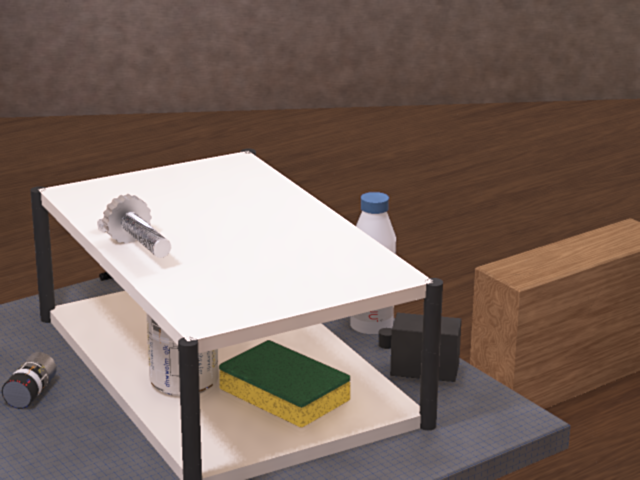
The distance from pixel (398, 275) to the battery at (29, 380) is 0.39 meters.
The camera is separated from the cap at (385, 338) by 1.57 meters.
The battery at (29, 380) has a depth from the camera of 1.45 meters.
The estimated distance from the box at (411, 347) to the cap at (385, 338) is 0.07 meters.
Judging by eye, the box at (411, 347) is 1.51 meters from the camera.
From where the picture was taken, pixel (251, 394) is about 1.43 meters away.
The photo places the bolt at (134, 224) at a depth of 1.41 meters.
Relative to the camera, pixel (398, 275) sits at a depth of 1.38 meters.
